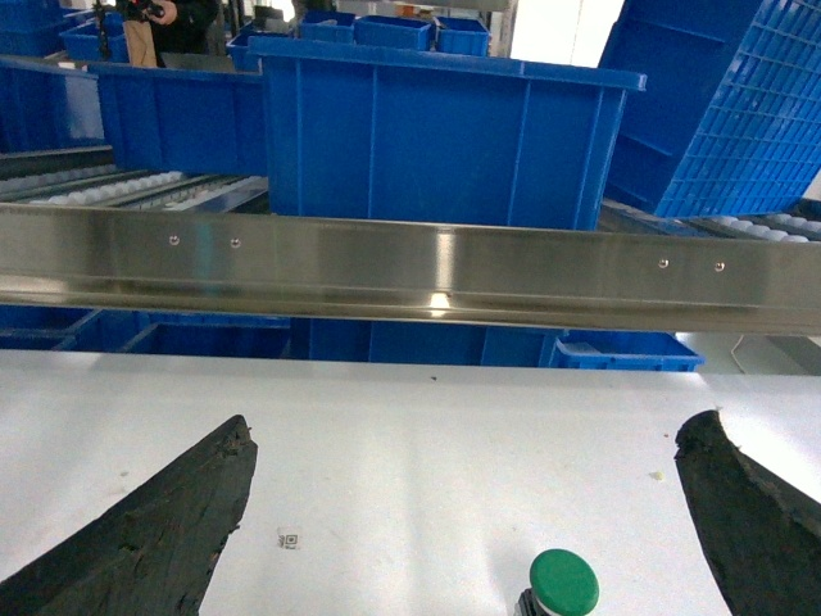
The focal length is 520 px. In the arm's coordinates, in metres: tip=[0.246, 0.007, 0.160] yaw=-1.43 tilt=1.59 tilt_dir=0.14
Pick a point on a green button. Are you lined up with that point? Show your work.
Green button: at (562, 580)
Where the gripper would land if lowered straight down: below the image
Gap right in the image ≈ 0.079 m
Gap up in the image ≈ 0.100 m
Image right, in the arm's axes = (cos(yaw), sin(yaw)) = (cos(-1.43), sin(-1.43)) = (0.140, -0.990)
Image up, in the arm's axes = (-sin(yaw), cos(yaw)) = (0.990, 0.140)
Move = gap right × image right + gap up × image up = 0.079 × (0.140, -0.990) + 0.100 × (0.990, 0.140) = (0.110, -0.064) m
Goal = tip + move = (0.246, 0.007) + (0.110, -0.064) = (0.356, -0.057) m
Length of the move = √(0.110² + (-0.064)²) = 0.127 m
Lined up (within 0.02 m)? 0.127 ≥ 0.02, so no
